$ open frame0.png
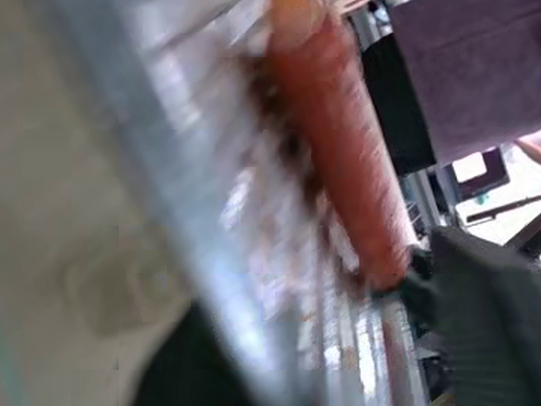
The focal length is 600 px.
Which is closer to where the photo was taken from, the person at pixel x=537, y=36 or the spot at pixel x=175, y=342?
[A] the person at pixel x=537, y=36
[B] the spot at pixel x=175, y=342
B

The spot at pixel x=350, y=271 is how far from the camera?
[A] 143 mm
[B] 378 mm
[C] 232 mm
A

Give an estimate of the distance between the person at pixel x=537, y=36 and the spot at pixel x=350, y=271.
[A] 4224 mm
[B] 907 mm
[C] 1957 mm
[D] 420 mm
B

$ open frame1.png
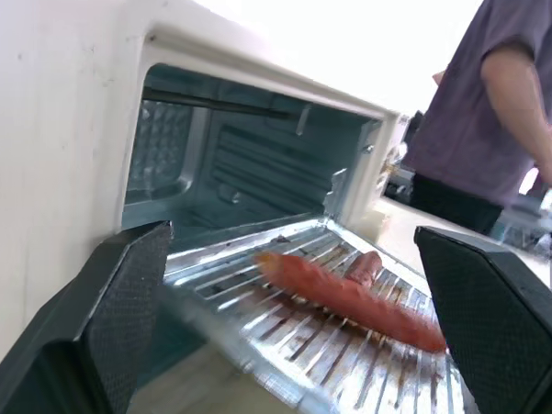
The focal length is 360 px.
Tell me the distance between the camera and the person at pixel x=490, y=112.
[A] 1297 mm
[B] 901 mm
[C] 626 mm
B

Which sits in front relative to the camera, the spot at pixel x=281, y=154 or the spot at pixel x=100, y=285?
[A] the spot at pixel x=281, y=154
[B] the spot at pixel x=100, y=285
B

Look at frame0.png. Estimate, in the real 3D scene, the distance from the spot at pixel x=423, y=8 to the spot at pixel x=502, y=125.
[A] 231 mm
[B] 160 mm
A

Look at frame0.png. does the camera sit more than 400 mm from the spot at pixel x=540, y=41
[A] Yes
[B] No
A

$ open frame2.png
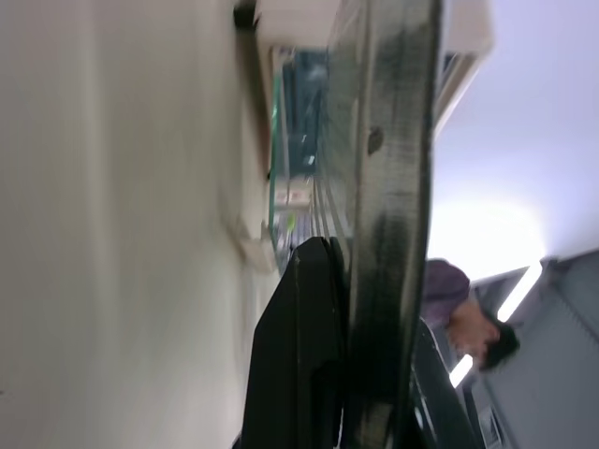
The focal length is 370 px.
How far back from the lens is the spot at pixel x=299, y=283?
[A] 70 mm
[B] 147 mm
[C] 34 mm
A

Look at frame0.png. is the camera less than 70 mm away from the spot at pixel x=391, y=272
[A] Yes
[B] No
B

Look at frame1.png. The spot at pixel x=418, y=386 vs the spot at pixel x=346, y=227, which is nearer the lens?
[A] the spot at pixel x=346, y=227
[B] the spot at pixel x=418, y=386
B

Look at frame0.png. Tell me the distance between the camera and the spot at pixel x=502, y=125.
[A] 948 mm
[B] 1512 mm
A

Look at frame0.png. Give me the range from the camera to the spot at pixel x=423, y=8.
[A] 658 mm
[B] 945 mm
B

